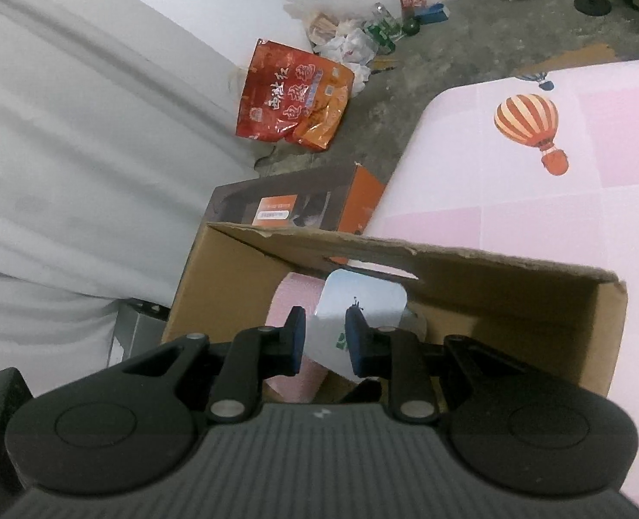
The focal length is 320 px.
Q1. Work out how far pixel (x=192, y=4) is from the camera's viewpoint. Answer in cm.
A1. Close to 99.1 centimetres.

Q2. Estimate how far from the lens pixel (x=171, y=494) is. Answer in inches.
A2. Depth: 1.4 inches.

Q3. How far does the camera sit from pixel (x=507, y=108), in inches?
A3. Roughly 9.9 inches from the viewpoint.

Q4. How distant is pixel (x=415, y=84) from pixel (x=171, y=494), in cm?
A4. I get 123.9 centimetres.

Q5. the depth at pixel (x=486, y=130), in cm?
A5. Depth: 26.3 centimetres.

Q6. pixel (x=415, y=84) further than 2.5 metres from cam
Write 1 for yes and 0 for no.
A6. 0

